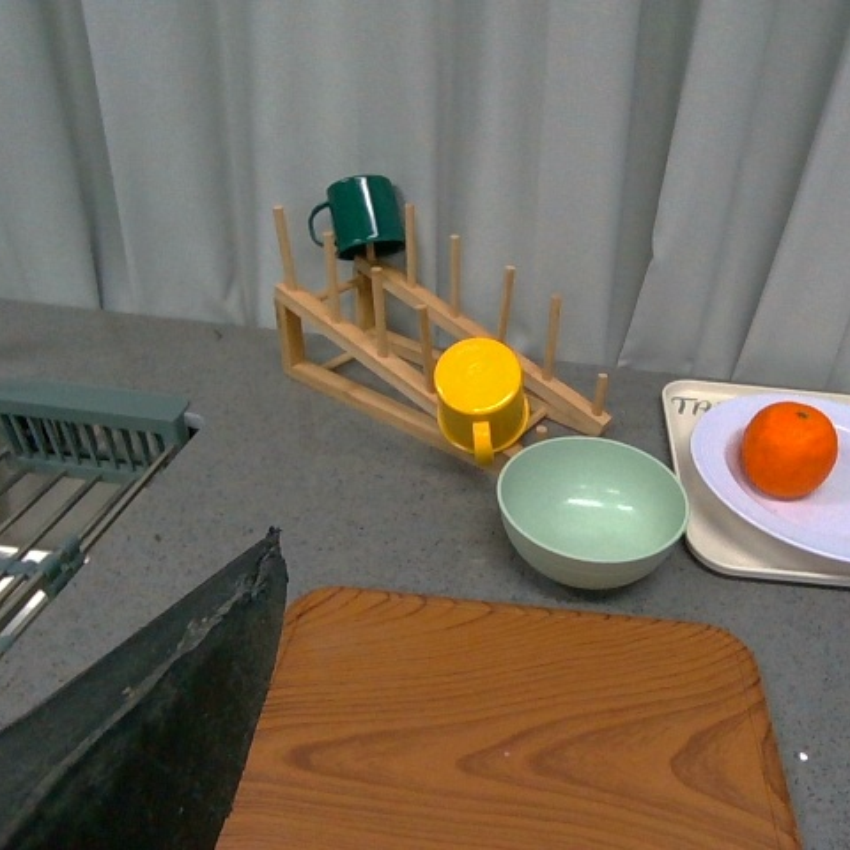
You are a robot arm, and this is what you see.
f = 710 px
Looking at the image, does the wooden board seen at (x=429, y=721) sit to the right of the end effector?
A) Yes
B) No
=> B)
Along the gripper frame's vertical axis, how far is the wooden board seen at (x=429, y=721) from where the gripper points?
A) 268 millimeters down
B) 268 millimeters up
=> A)
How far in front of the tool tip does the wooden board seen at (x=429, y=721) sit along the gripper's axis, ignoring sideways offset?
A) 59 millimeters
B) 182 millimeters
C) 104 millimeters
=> B)
